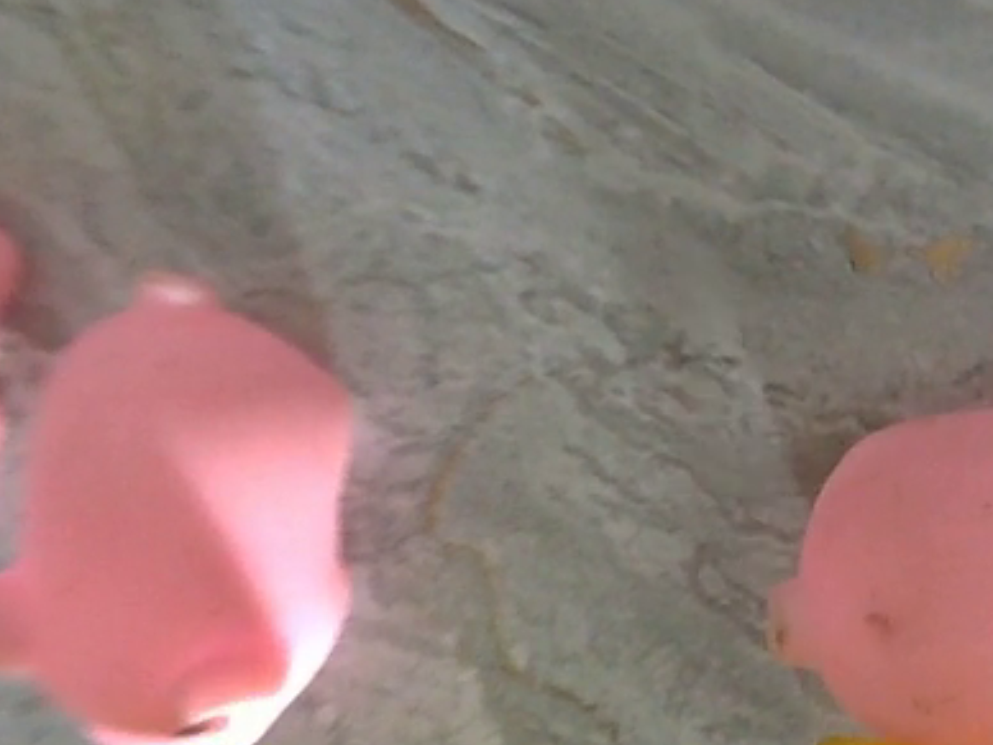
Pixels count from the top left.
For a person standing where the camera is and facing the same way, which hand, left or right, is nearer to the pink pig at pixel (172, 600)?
left

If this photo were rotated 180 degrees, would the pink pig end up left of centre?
no

